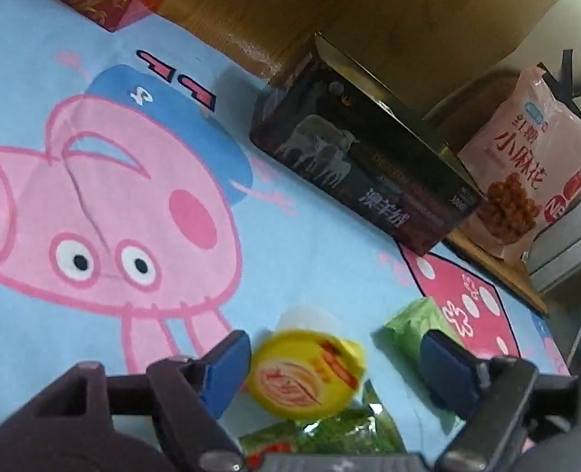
The camera is separated from the pale-blue cartoon-pig cloth @ column 55, row 128 by 18.6 centimetres.
The point at column 564, row 145 lies at roughly 46.5 centimetres from the camera.
The point at column 39, row 342 appears at a camera distance of 12.4 centimetres.
The camera is separated from the point at column 16, row 234 by 14.1 centimetres.
